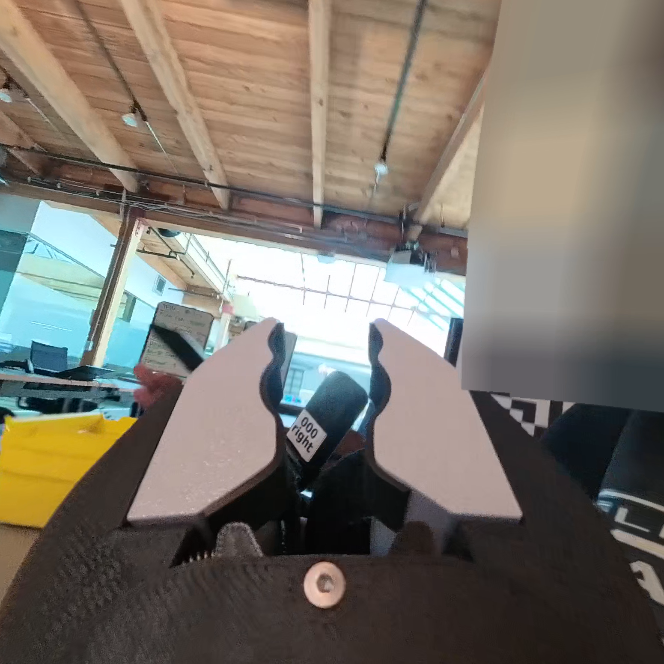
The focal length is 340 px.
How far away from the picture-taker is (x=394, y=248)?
4515 millimetres

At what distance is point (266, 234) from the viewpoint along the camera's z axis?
4670mm

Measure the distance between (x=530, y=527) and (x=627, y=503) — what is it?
0.205 metres

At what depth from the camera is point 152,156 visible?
168.95 inches

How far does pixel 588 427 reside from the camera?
27.1 cm

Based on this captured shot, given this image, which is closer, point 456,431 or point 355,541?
point 456,431

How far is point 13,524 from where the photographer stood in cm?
34.6

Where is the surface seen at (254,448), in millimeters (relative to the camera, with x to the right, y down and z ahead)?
(-17, 26, 74)

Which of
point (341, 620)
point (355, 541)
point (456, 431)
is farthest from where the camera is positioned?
point (355, 541)

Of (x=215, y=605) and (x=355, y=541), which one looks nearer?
(x=215, y=605)

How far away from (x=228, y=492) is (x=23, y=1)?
4.378m

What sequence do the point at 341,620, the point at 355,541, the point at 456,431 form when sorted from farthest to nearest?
the point at 355,541
the point at 456,431
the point at 341,620

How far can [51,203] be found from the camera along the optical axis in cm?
478.1

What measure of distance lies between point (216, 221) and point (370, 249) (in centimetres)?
210.5

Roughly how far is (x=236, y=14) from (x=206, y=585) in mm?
3440

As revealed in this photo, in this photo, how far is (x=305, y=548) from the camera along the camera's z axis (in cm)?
22.9

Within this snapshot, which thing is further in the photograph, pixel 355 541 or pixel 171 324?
pixel 171 324

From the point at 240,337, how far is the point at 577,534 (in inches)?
3.79

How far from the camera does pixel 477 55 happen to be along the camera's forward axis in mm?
2498

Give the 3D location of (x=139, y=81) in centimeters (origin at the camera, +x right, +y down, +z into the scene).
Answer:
(-177.7, -229.1, 325.8)

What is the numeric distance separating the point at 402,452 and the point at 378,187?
437.4 cm

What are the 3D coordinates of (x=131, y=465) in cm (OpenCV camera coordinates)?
(-4.2, 2.8, 6.9)

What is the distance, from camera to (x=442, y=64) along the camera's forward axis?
260.1cm
